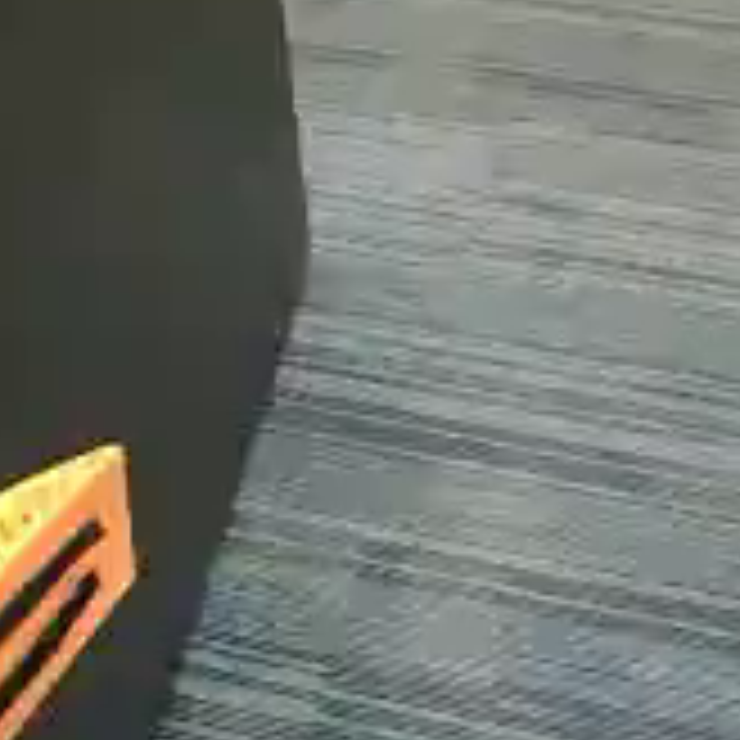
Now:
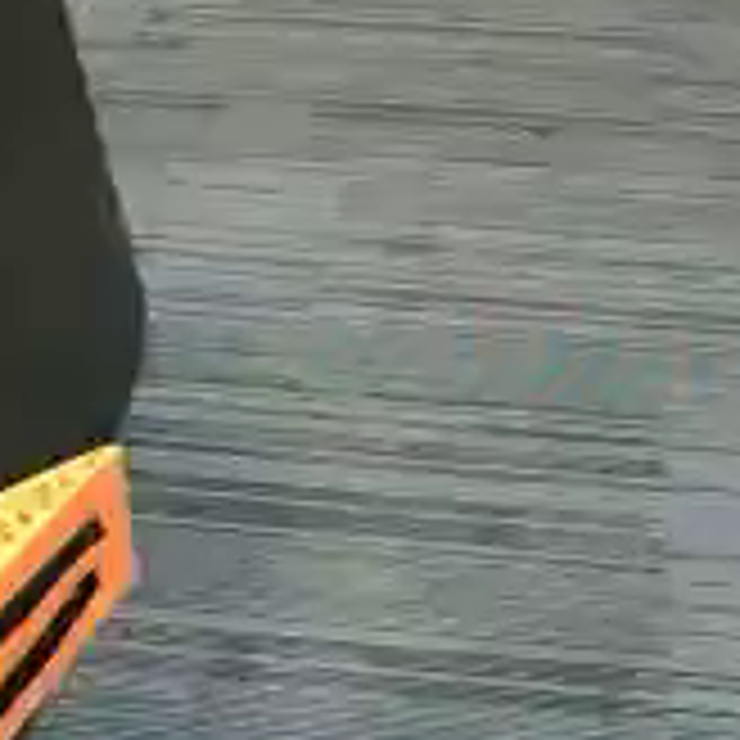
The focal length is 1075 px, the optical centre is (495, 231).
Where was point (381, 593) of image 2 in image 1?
[522, 522]
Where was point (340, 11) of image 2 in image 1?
out of view
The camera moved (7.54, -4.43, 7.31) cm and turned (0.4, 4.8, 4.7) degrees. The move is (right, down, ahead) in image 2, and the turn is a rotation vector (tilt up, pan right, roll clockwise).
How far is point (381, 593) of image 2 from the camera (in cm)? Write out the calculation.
Same point in image 1: (522, 522)
Lens distortion: small
With the camera's turn undone = (522, 522) rotated by (-0.4, -4.8, -4.7) degrees = (456, 531)
Shift in x = 456 - 381 = 75 px
Pixels from centre = 456 - 495 = -39 px
Depth = (focal length * move right - pixels from centre * move ahead) / shift = (1075 * 7.54 - (-39) * 7.31) / 75 = (8105.5 - (-285.09)) / 75 = 8390.59 / 75 = 111.9 cm
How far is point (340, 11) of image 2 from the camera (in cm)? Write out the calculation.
Same point in image 1: out of view, so can't triangulate
Depth by eye ~ 196.6 cm
